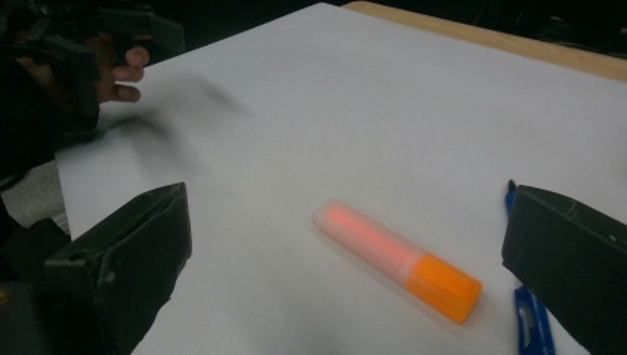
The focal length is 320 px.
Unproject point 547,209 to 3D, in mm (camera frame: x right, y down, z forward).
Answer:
(54, 7, 73)

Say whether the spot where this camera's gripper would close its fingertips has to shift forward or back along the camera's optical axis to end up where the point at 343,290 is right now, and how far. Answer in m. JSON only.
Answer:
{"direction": "forward", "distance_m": 0.091}

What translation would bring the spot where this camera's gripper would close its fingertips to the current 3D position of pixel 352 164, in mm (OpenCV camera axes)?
(26, -17, 174)

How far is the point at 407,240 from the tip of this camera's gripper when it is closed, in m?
0.12

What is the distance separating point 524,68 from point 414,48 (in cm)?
13.7

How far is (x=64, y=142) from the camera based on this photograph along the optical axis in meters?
0.38

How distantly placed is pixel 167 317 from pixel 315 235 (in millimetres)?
111

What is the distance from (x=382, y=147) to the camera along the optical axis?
0.30 m

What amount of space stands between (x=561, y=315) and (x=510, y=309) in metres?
0.13

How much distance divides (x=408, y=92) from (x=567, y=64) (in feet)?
0.72

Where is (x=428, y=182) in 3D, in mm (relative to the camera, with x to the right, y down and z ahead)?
(93, 5, 260)

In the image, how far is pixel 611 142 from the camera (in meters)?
0.27

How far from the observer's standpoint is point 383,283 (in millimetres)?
204

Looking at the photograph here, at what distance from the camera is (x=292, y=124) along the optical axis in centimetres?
34.3

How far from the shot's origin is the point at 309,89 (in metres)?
0.39

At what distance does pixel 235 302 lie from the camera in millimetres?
207

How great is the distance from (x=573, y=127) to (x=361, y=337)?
267 millimetres

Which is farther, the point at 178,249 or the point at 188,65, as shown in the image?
the point at 188,65

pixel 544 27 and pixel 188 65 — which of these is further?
pixel 544 27

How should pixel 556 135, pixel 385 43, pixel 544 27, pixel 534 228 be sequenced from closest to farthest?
pixel 534 228 → pixel 556 135 → pixel 385 43 → pixel 544 27

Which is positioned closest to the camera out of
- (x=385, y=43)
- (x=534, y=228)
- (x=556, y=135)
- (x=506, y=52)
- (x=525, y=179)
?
(x=534, y=228)

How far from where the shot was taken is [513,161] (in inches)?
10.42

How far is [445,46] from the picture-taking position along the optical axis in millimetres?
431

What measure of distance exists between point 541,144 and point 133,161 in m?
0.39

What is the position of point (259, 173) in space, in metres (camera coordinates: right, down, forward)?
(-0.049, -0.003, 0.293)

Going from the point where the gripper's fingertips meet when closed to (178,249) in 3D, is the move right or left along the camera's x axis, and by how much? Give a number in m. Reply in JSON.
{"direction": "left", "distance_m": 0.042}

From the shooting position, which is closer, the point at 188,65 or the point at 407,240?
the point at 407,240
